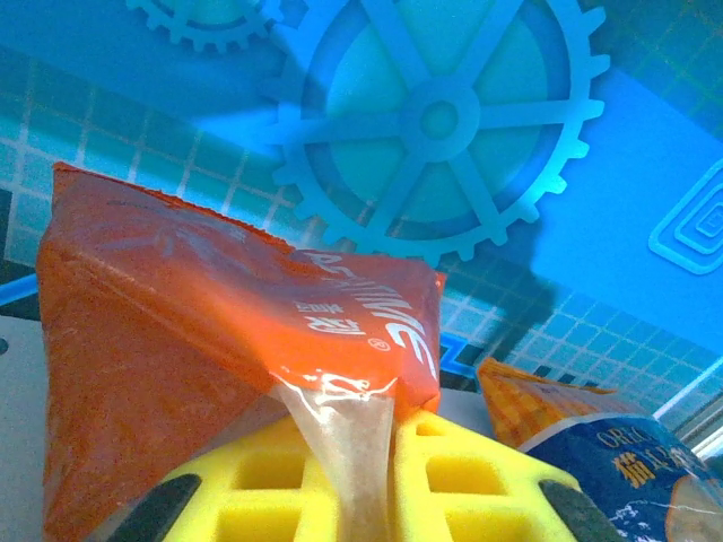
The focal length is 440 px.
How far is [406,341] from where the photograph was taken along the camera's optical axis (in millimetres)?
82

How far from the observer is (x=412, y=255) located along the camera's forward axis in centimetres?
43.0

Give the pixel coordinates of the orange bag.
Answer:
(216,328)

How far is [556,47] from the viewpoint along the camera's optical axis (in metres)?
0.34

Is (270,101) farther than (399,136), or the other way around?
(399,136)

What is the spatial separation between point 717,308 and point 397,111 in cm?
47.9

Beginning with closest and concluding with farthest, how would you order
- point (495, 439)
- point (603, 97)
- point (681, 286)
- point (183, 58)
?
point (495, 439) < point (183, 58) < point (603, 97) < point (681, 286)

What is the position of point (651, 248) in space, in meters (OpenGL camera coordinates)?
(0.311, 0.023, -0.468)

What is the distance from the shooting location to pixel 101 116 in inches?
12.62

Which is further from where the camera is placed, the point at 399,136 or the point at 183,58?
the point at 399,136

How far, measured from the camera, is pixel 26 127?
316 millimetres

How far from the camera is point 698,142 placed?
40.6 cm

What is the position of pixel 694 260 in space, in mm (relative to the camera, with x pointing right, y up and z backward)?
(371, 11, -485)

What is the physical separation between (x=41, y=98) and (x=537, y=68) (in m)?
0.37

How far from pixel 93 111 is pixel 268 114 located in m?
0.13

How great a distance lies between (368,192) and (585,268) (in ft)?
0.84

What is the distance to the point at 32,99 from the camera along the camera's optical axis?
0.31 meters

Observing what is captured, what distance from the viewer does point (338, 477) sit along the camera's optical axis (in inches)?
2.50
